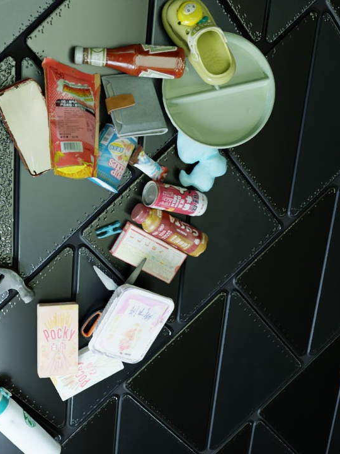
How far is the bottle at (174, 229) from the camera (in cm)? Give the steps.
Edge pixels: (132, 209), (205, 248)
Physical size: about 17.6 cm
Size in pixels = sqrt((205 - 132)^2 + (248 - 209)^2) = 83 px
Focal length: about 580 px
Depth = focal length * physical size / size in pixels = 580 * 17.6 / 83 = 123.0 cm
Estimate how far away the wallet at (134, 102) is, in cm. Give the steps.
Edge pixels: (101, 77), (167, 131)
Physical size: about 16.1 cm
Size in pixels = sqrt((167 - 101)^2 + (131 - 77)^2) = 85 px
Depth = focal length * physical size / size in pixels = 580 * 16.1 / 85 = 109.9 cm
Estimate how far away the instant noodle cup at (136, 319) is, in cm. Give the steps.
Edge pixels: (148, 291), (114, 359)
Physical size: about 16.2 cm
Size in pixels = sqrt((148 - 114)^2 + (359 - 291)^2) = 76 px
Depth = focal length * physical size / size in pixels = 580 * 16.2 / 76 = 123.6 cm
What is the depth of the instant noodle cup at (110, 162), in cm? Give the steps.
Edge pixels: (112, 124), (93, 182)
Physical size: about 11.8 cm
Size in pixels = sqrt((112 - 93)^2 + (182 - 124)^2) = 61 px
Depth = focal length * physical size / size in pixels = 580 * 11.8 / 61 = 112.2 cm
